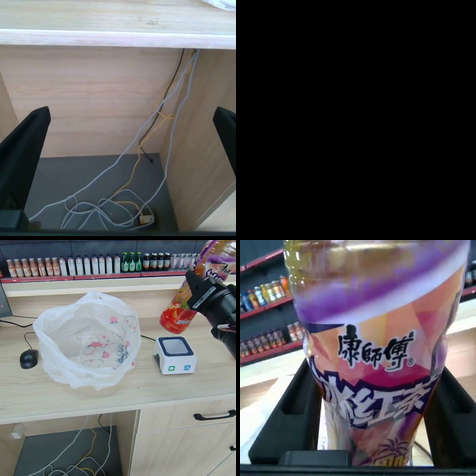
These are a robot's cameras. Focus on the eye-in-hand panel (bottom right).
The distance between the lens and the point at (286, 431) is 2.8 inches.
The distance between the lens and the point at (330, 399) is 3.4 inches.
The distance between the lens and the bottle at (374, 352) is 2.7 inches.
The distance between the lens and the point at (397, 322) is 2.5 inches.
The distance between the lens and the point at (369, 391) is 3.0 inches.
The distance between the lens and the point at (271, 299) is 75.0 inches.
